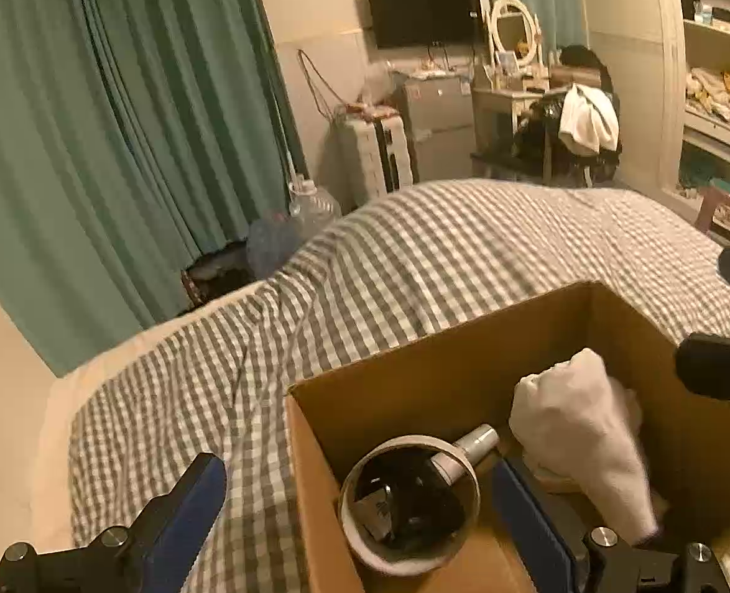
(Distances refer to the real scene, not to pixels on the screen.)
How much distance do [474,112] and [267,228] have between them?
1.370 m

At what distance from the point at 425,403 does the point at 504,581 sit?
0.127 meters

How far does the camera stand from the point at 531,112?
4.449 ft

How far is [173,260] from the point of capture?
6.375 ft

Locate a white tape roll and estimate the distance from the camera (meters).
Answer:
(411, 551), 0.182 meters

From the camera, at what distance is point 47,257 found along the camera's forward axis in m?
0.819

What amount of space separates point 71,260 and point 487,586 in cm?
128.7

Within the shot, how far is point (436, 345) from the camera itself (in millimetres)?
217

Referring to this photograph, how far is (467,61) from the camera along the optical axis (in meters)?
2.066

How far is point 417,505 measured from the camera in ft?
0.636

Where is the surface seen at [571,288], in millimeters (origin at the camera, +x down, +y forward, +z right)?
(-9, 224, 134)

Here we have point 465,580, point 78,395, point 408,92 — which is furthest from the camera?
point 408,92

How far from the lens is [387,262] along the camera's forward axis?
16.95 inches

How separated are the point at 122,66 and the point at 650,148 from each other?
335.4 centimetres

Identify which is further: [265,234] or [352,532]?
[265,234]

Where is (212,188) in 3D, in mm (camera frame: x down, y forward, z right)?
(-678, 2134, -906)

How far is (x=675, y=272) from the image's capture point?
0.498 m

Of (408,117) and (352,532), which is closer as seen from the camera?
(352,532)

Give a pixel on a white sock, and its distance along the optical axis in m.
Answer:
(585, 441), 0.176 m

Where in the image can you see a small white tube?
[466, 450]
